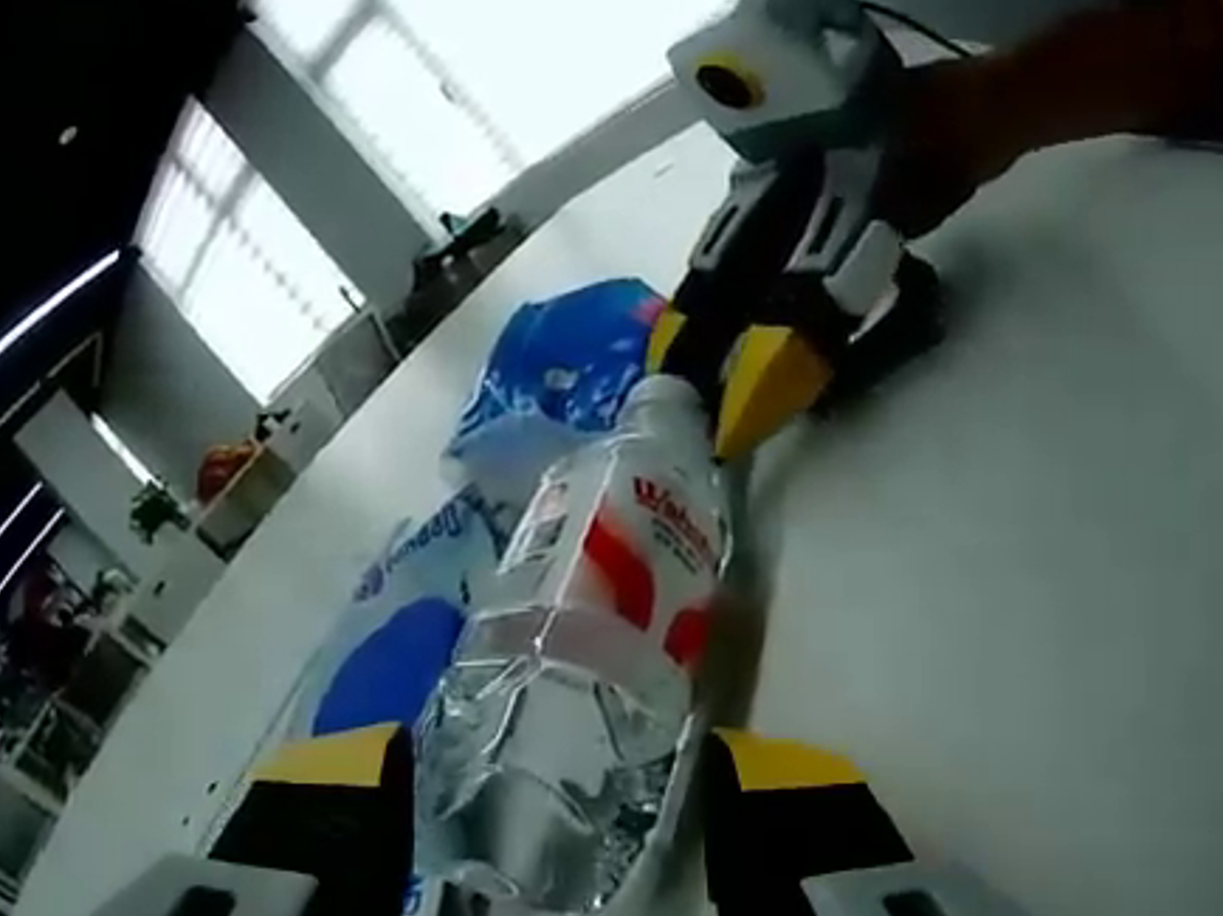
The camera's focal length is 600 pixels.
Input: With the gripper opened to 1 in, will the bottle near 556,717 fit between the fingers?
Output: No.
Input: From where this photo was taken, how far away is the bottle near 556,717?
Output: 0.111 m.
